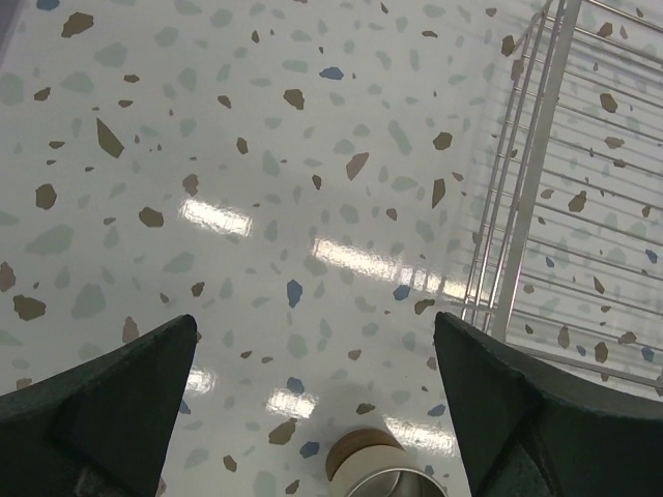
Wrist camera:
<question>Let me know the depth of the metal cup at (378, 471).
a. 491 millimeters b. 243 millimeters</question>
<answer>b</answer>
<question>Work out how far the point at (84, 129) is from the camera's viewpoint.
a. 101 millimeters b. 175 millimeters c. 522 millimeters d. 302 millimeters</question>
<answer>d</answer>
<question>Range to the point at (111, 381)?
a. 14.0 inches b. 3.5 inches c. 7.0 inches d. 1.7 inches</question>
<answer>b</answer>
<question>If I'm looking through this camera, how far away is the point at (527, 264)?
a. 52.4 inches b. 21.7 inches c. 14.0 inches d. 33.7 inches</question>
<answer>c</answer>
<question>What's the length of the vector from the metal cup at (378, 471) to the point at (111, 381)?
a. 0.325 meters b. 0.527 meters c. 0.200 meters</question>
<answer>c</answer>
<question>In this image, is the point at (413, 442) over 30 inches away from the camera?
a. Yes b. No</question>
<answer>b</answer>
